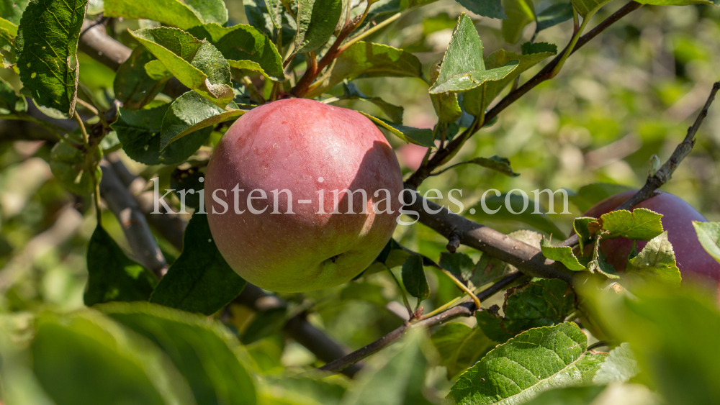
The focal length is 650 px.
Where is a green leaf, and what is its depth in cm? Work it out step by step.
Location: (368, 65)
Endpoints: (304, 96), (417, 57)
Apparent size = sqrt((417 - 304)**2 + (96 - 57)**2) = 120 px
Actual size ~ 5.2 cm
Depth = focal length * actual size / apparent size = 650 * 5.2 / 120 = 28.2 cm
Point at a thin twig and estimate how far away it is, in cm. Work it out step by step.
Location: (421, 324)
Endpoints: (322, 370), (518, 276)
Apparent size = sqrt((518 - 322)**2 + (370 - 276)**2) = 217 px
Actual size ~ 9.0 cm
Depth = focal length * actual size / apparent size = 650 * 9.0 / 217 = 27.0 cm
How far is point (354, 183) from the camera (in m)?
0.23
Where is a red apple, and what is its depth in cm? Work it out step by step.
Location: (308, 176)
Endpoints: (220, 251), (384, 137)
Apparent size = sqrt((384 - 220)**2 + (251 - 137)**2) = 200 px
Actual size ~ 7.3 cm
Depth = focal length * actual size / apparent size = 650 * 7.3 / 200 = 23.7 cm
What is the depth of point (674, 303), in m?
0.15
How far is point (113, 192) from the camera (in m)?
0.39
